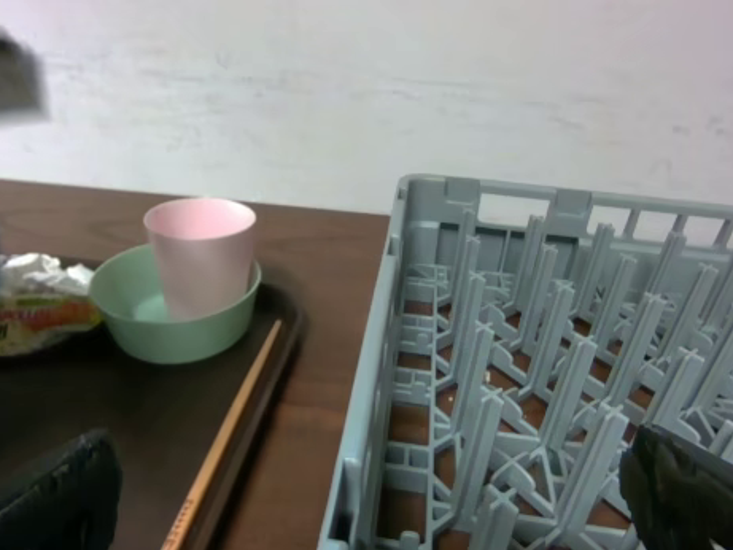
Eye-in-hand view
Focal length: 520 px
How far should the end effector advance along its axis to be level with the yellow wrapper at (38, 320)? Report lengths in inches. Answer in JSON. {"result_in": 9.6}
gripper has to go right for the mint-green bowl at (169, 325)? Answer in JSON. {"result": false}
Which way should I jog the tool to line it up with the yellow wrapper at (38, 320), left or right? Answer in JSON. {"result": "left"}
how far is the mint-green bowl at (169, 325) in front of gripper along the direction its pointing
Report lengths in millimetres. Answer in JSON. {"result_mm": 214}
